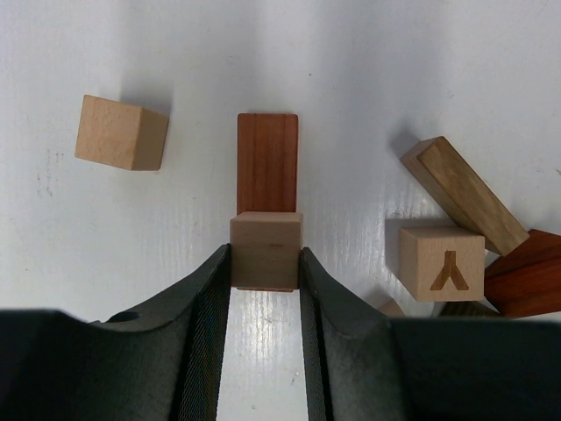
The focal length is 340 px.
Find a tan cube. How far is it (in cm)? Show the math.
Pixel: (121, 135)
Opposite edges: (114, 165), (128, 105)
Apparent size = √((128 − 114)² + (165 − 105)²) = 62 px
Physical size ≈ 2.9 cm
Distance from the camera = focal length × physical size / apparent size = 340 × 2.9 / 62 = 15.9 cm
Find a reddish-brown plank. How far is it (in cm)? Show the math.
Pixel: (267, 136)
Opposite edges: (238, 163), (297, 164)
Apparent size = √((297 − 238)² + (164 − 163)²) = 59 px
Physical size ≈ 2.9 cm
Distance from the camera = focal length × physical size / apparent size = 340 × 2.9 / 59 = 16.7 cm
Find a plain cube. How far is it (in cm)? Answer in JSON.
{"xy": [266, 239], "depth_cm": 14.3}
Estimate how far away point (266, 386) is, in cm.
19.9
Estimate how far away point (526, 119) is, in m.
0.17
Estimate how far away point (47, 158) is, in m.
0.19
